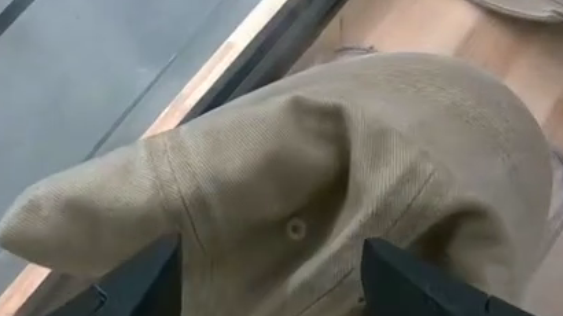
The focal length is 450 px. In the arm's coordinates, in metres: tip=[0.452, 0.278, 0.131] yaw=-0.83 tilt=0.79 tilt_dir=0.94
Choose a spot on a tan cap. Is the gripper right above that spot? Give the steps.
Tan cap: pixel (411, 153)
Going straight down, the gripper lands at: (300, 281)
Gap right in the picture ~ 0.033 m
Gap up in the picture ~ 0.029 m
Picture right, in the arm's axes = (cos(yaw), sin(yaw)) = (cos(-0.83), sin(-0.83)) = (0.675, -0.738)
Picture up, in the arm's axes = (-sin(yaw), cos(yaw)) = (0.738, 0.675)
Move = gap right * picture right + gap up * picture up = 0.033 * (0.675, -0.738) + 0.029 * (0.738, 0.675) = (0.044, -0.005) m
New position = tip + move = (0.452, 0.278) + (0.044, -0.005) = (0.496, 0.273) m
Distance to move = sqrt(0.044**2 + (-0.005)**2) = 0.044 m
Lined up (within 0.02 m)? 0.044 >= 0.02, so no
